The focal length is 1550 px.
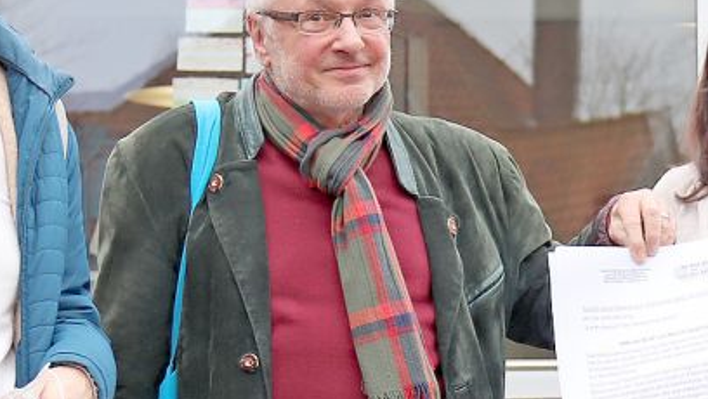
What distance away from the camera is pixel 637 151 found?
5.55 metres

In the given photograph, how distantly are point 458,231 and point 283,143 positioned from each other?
14.2 inches

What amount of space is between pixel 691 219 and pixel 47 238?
73.2 inches

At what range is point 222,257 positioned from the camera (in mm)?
2624

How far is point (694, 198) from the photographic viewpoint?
3.80m

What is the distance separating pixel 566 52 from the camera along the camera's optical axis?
564 cm

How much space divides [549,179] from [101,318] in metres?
3.16

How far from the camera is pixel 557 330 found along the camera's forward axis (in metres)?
2.80

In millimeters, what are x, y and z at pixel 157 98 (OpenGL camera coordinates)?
(-724, 377, -5817)

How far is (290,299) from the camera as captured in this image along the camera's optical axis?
263 cm

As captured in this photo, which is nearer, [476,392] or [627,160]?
[476,392]

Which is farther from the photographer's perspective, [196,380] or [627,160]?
[627,160]

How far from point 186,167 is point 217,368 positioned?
1.19 ft

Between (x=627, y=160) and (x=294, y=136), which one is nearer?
(x=294, y=136)

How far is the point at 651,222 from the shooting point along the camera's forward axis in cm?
279

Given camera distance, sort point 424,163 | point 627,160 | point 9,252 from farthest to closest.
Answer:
point 627,160, point 424,163, point 9,252

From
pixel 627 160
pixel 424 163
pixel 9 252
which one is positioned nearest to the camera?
pixel 9 252

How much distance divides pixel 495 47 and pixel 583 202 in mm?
659

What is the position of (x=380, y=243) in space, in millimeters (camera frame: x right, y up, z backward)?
(46, -74, -2615)

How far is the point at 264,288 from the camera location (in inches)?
102

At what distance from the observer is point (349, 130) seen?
2693 mm

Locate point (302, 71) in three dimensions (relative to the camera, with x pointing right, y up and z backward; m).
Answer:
(-0.09, 0.22, -2.69)

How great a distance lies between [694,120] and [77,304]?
6.46 ft
